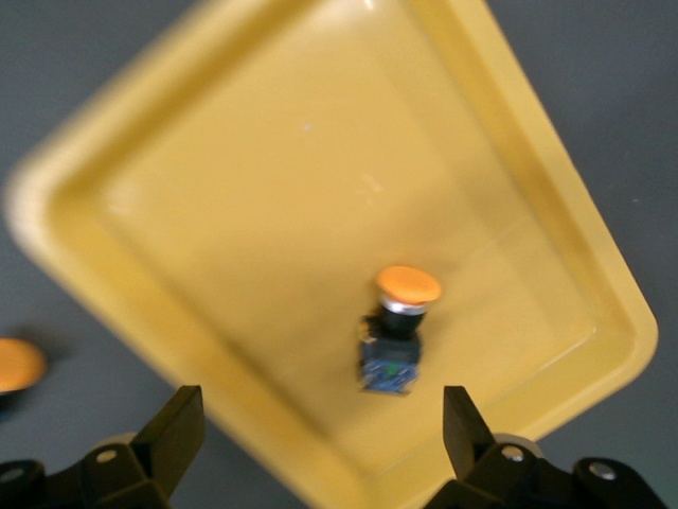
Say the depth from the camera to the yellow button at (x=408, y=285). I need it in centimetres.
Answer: Around 24 cm
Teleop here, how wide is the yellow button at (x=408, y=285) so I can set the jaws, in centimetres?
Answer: Around 4 cm
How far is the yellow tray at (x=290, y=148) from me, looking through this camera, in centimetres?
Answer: Around 24 cm
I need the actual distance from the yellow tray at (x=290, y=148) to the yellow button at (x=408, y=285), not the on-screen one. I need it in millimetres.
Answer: Around 106 mm
